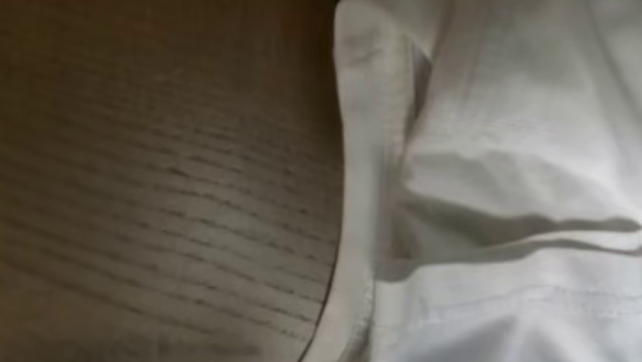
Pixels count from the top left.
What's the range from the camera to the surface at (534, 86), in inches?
Close to 5.9in.
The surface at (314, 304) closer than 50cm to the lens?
Yep
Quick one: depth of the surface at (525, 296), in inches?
About 6.6in.
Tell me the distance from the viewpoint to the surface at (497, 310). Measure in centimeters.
It's about 17.0cm away.
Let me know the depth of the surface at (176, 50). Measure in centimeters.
The depth is 17.0cm.
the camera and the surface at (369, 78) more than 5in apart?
Yep
